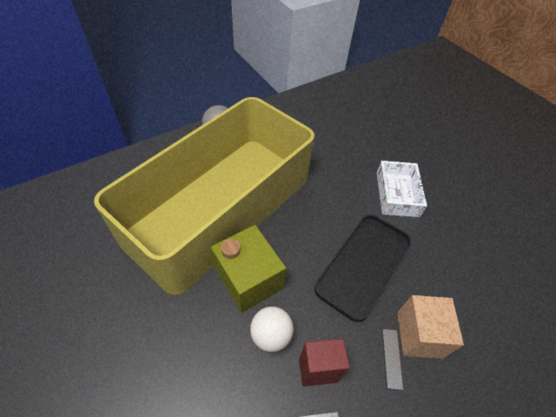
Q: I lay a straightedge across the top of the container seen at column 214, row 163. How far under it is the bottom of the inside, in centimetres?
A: 10.1
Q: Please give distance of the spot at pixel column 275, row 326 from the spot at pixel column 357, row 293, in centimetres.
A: 15.1
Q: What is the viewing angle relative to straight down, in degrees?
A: 37
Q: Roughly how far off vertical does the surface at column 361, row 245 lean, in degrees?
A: 90
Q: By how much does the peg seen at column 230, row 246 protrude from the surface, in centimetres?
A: 1.1
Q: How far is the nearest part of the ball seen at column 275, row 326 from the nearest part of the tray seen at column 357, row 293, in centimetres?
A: 6.2
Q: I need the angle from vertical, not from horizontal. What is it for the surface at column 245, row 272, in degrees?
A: 90
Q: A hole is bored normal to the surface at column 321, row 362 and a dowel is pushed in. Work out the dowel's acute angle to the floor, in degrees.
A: 90
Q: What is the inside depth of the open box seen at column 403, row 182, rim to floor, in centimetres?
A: 2.8
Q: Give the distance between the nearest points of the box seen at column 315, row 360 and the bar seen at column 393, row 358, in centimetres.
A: 6.3
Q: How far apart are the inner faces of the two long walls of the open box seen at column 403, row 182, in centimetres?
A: 5.8
